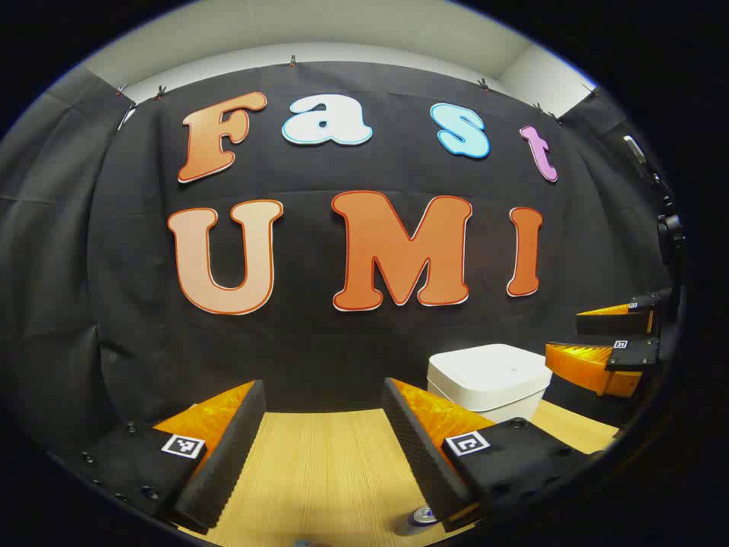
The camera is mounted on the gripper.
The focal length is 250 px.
Prompt: Tell me how far into the scene the spot at column 309, row 115 sits, measured from the camera. Round it. Spell it out.
Response: forty-five centimetres

Prompt: The spot at column 280, row 194 and the spot at column 437, row 349: which is further from the camera?
Response: the spot at column 437, row 349

Prompt: How much distance lies between the spot at column 309, row 115 and the spot at column 130, row 279, point to point? Round it. Spell it out.
Response: sixty-four centimetres

